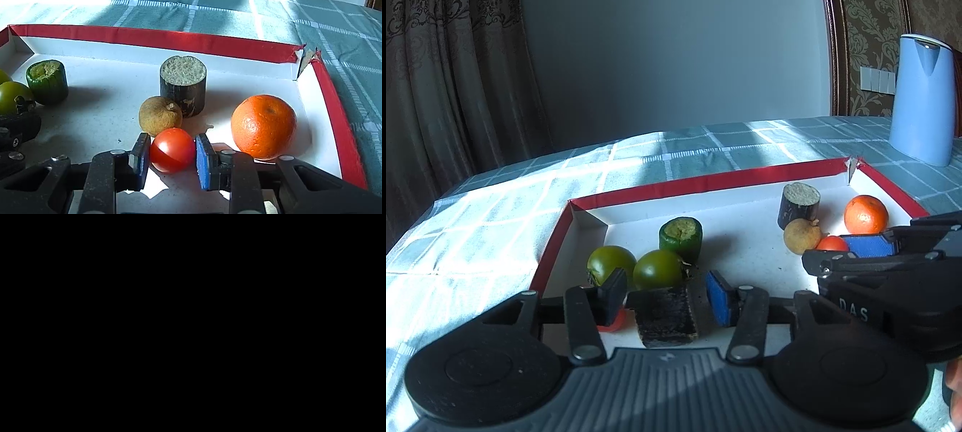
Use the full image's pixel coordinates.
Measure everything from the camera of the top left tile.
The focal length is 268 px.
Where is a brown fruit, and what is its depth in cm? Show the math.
Position in the image: (160, 116)
Edges: (138, 121), (179, 107)
Apparent span = sqrt((179 - 138)**2 + (121 - 107)**2) = 43 px
True span ~ 2.9 cm
Depth = focal length * true span / apparent span = 268 * 2.9 / 43 = 18.1 cm
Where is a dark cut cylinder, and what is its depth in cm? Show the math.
Position in the image: (183, 86)
Edges: (160, 84), (205, 87)
Apparent span = sqrt((205 - 160)**2 + (87 - 84)**2) = 45 px
True span ~ 3.1 cm
Depth = focal length * true span / apparent span = 268 * 3.1 / 45 = 18.5 cm
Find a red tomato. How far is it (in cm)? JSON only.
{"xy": [173, 149], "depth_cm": 12.9}
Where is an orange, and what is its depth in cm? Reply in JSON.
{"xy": [263, 126], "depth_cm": 15.0}
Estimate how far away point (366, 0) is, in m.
0.672
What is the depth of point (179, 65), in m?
0.191
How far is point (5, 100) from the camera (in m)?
0.163
